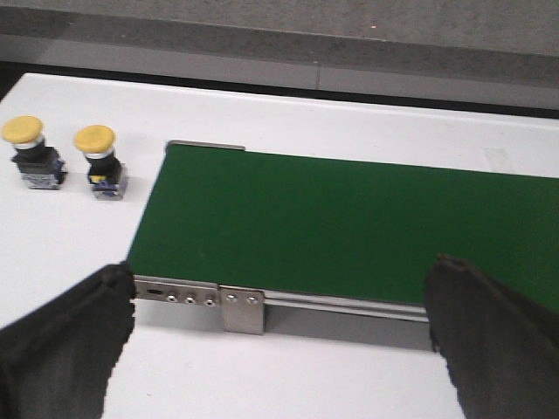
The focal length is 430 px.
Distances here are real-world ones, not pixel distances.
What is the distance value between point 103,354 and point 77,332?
0.046 ft

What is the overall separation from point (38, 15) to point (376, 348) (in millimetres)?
560

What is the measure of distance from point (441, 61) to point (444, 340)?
0.51m

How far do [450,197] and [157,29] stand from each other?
0.41 m

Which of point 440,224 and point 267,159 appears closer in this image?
point 440,224

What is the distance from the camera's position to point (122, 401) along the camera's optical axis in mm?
328

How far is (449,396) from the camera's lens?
13.40 inches

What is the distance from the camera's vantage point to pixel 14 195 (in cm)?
46.1

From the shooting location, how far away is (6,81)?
0.62m

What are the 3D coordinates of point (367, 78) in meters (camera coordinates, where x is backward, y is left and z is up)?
(-0.579, -0.117, 0.150)

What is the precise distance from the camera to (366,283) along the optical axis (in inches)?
12.84

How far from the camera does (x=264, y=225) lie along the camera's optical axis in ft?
1.18

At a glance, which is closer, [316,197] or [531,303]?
[531,303]

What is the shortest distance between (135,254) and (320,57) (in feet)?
1.16

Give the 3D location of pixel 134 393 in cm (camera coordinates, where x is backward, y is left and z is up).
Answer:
(-33.2, 11.2, -15.6)

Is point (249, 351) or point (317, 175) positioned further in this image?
point (317, 175)

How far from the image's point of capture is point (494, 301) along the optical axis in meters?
0.08

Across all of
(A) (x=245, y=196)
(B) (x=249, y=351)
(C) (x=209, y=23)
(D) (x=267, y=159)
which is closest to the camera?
(B) (x=249, y=351)

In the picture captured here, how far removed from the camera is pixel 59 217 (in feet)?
1.46

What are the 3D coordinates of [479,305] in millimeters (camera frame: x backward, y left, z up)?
(-86, -39, -23)

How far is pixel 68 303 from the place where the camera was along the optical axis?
0.08 meters

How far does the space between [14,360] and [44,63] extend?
661 mm

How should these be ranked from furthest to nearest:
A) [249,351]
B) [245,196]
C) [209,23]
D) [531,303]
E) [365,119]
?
[365,119] > [209,23] > [245,196] > [249,351] > [531,303]
